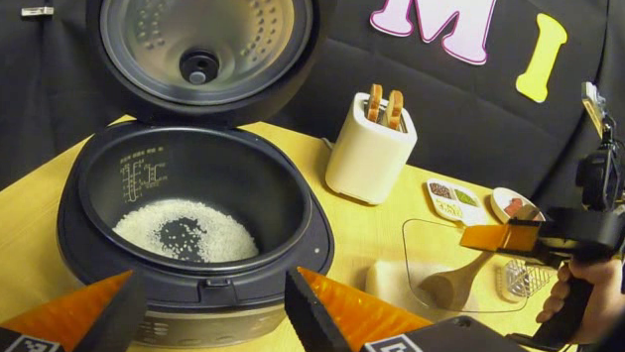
[request] Please verify whether the lens is less than 20 centimeters from point 140,216. Yes or no?
[reply] No
[request] Pick the nearer of point 411,141 and point 213,256.
[reply] Point 213,256.
[request] How much further from the lens than point 379,308 is point 88,244? [centimeters] A rough figure will do.
[reply] It's 6 centimeters farther away.
